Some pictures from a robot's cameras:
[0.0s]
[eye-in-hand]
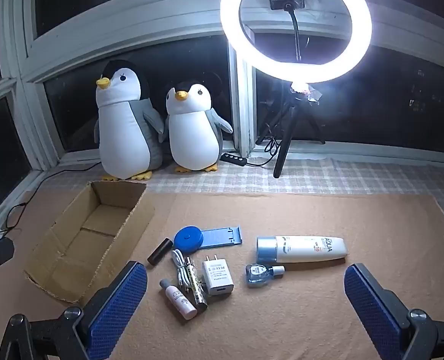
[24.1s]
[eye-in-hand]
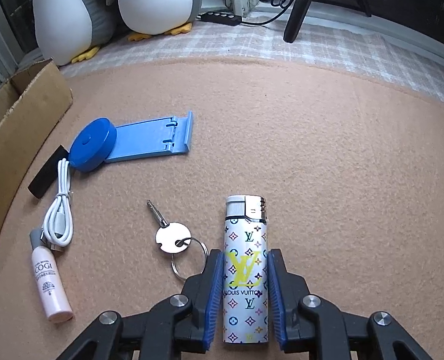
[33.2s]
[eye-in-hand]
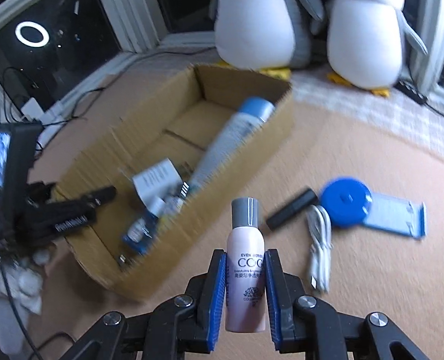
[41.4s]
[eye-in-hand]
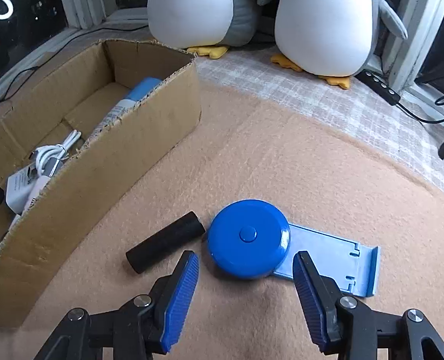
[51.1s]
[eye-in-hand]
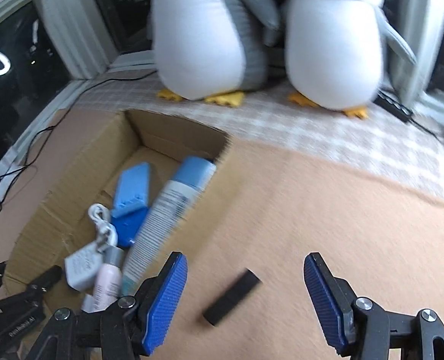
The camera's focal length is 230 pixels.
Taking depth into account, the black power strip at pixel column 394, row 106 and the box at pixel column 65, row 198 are 0.431 metres apart.
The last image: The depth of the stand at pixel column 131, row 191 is 0.229 metres.
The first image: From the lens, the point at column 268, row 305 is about 0.281 metres away.
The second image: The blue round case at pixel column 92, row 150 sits 0.165 metres from the camera.
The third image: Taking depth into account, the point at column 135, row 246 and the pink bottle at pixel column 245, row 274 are 0.141 metres apart.
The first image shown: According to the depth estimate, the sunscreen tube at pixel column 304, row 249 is 0.321 metres from the camera.
